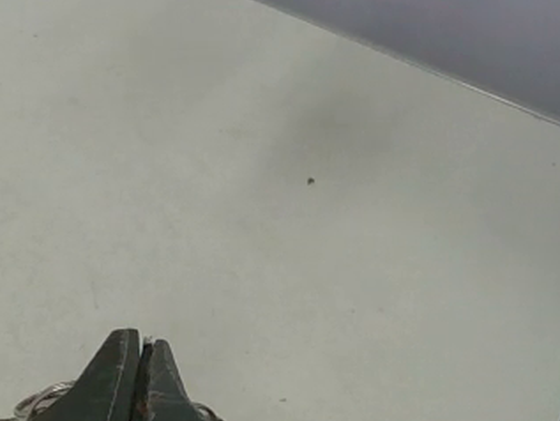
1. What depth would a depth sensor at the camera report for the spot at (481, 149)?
0.624 m
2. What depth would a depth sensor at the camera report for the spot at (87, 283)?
0.481 m
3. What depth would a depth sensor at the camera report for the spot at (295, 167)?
0.584 m
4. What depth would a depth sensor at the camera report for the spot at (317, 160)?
0.593 m
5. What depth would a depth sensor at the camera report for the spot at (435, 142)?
0.624 m
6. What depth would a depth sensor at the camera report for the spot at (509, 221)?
0.572 m
